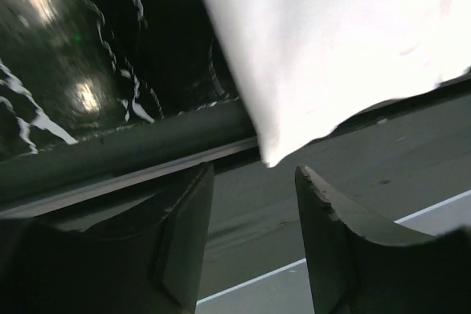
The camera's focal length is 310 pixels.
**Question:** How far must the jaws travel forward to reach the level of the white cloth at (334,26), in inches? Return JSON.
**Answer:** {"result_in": 1.8}

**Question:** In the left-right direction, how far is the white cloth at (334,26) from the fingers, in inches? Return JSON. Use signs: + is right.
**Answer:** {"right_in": 1.4}

